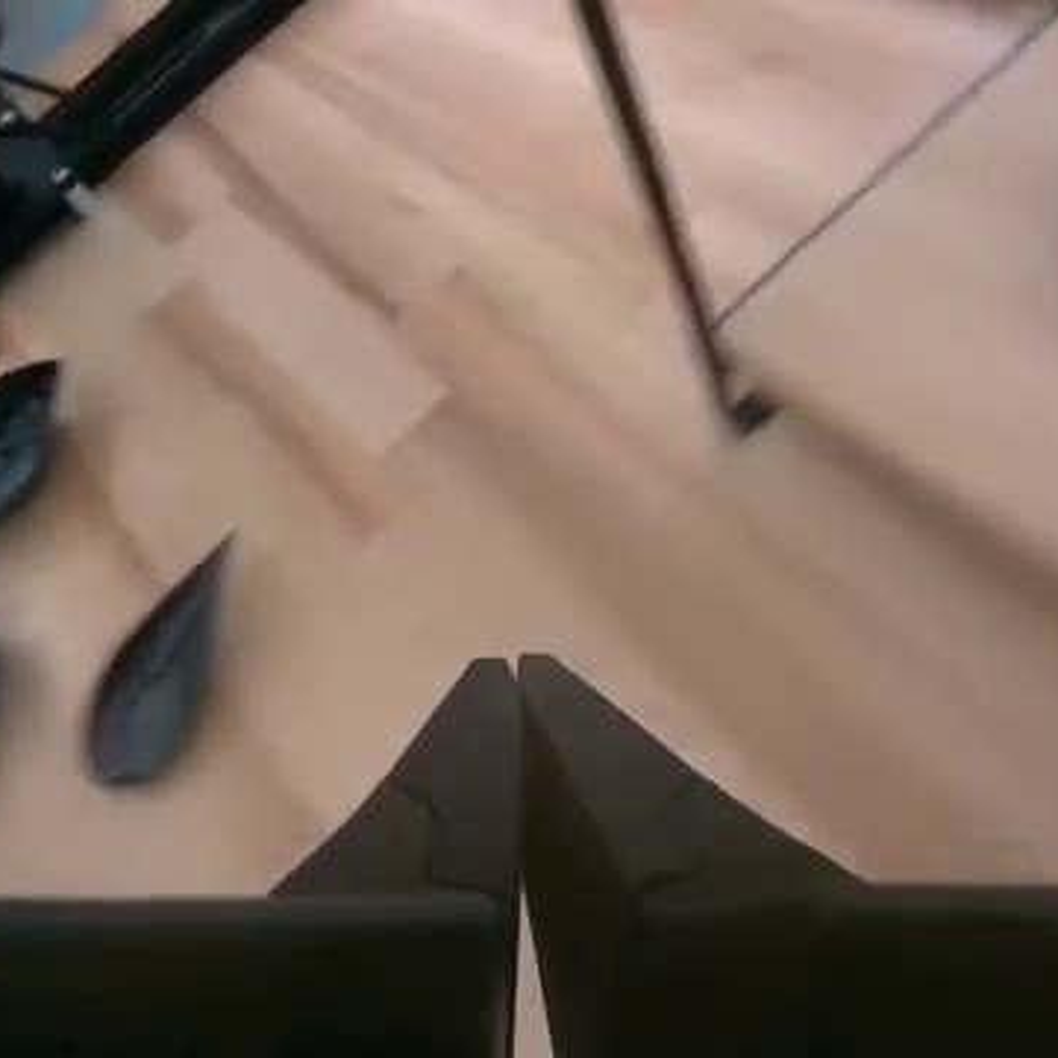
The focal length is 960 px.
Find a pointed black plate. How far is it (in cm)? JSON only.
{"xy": [154, 680], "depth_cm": 34.4}
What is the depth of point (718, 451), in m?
0.307
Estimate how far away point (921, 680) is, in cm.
25.1
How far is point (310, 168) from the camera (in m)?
0.475
